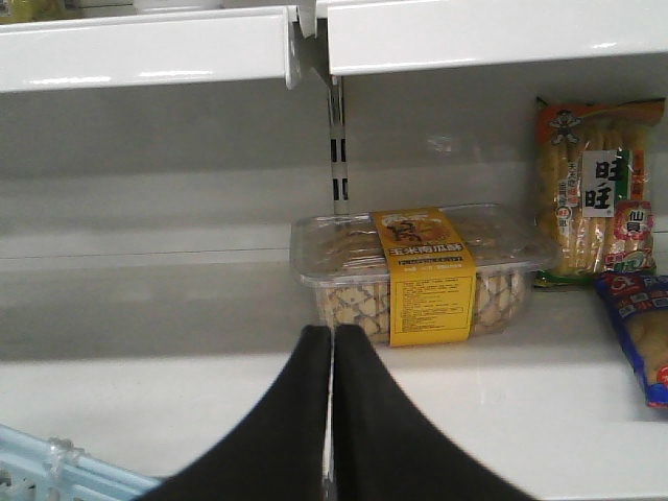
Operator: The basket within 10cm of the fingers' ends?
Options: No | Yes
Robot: No
